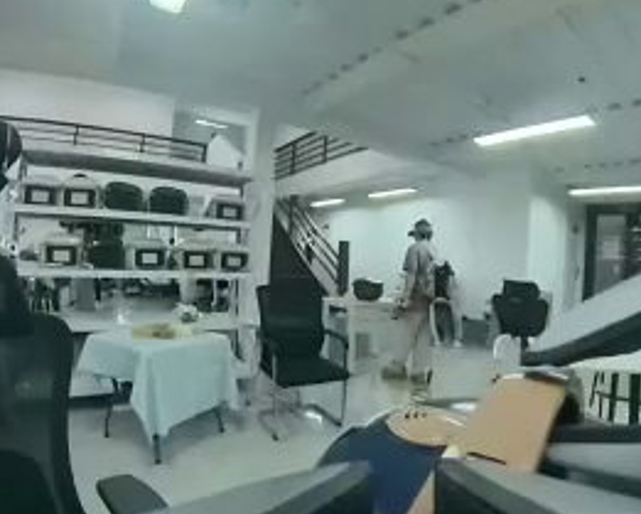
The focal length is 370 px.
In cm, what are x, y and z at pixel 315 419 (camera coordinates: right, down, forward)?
(-6.7, 118.9, 259.6)

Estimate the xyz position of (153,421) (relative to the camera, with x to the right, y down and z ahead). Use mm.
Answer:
(-894, 831, 1805)

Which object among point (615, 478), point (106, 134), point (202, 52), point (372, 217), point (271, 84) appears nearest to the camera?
point (615, 478)

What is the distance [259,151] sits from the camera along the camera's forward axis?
11.827 feet

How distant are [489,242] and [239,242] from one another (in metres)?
3.491

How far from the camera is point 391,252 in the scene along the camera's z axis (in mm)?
5997

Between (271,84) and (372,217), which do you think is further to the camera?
(372,217)

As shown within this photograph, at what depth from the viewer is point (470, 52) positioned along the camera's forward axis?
8.496 ft

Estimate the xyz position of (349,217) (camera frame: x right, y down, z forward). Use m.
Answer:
(0.513, -0.710, 6.621)

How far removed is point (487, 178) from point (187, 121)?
6.892m

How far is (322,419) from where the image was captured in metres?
2.593

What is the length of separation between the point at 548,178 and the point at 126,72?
17.681 feet

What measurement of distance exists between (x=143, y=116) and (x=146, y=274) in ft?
20.922

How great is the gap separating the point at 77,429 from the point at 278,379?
56.96 inches

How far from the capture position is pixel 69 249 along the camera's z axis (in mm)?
2551

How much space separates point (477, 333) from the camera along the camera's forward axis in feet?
16.205

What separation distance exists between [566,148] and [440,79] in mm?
2299

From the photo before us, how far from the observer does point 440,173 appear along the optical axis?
5.416m

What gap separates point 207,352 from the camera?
221.4 centimetres

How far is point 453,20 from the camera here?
2177mm

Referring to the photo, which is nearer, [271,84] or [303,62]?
[303,62]

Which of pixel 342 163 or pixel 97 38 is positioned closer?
pixel 97 38

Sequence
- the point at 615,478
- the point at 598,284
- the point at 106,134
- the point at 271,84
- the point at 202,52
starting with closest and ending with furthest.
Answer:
the point at 615,478, the point at 202,52, the point at 271,84, the point at 598,284, the point at 106,134
